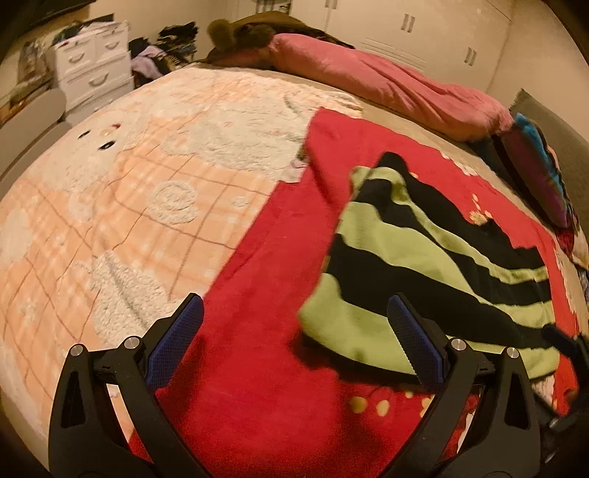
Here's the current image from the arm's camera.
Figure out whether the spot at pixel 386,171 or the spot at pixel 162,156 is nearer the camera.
spot at pixel 386,171
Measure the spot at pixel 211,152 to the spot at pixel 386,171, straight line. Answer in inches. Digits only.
8.9
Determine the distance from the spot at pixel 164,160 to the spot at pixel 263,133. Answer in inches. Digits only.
6.4
